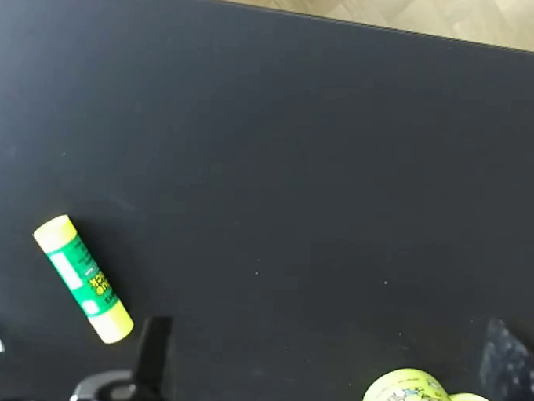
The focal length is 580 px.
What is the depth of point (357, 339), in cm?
55.4
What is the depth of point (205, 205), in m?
0.484
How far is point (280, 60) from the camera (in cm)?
44.0
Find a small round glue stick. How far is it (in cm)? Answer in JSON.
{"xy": [56, 237], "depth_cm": 45.5}
